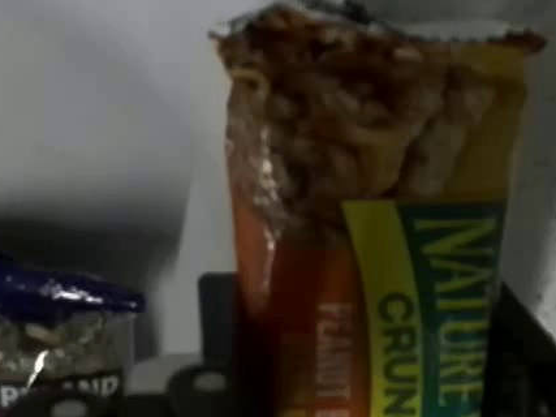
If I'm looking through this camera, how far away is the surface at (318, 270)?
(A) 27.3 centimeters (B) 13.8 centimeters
(B) 13.8 centimeters
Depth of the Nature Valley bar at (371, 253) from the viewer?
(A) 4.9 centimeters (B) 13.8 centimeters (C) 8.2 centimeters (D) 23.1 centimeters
(B) 13.8 centimeters
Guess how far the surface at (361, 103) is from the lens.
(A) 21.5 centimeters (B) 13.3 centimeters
(B) 13.3 centimeters
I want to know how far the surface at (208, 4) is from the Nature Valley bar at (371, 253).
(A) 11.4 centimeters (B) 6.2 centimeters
(B) 6.2 centimeters
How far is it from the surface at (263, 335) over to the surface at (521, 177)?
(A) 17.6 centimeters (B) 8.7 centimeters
(B) 8.7 centimeters
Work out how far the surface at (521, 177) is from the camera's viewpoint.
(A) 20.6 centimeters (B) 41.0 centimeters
(A) 20.6 centimeters
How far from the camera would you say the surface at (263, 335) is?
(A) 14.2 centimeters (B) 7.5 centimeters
(A) 14.2 centimeters
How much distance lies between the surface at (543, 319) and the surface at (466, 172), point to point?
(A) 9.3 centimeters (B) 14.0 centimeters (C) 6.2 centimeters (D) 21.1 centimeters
(A) 9.3 centimeters
